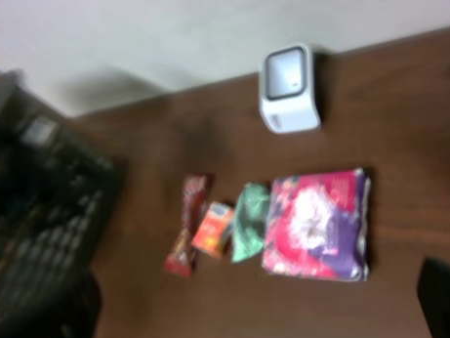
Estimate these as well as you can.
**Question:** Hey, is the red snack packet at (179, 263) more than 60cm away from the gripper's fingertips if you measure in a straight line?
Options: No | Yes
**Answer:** No

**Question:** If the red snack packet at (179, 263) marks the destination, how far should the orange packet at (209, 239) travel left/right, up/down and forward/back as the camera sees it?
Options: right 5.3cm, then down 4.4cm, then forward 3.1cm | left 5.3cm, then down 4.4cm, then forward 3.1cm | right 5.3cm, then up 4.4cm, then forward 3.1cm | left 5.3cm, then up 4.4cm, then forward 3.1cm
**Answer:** left 5.3cm, then down 4.4cm, then forward 3.1cm

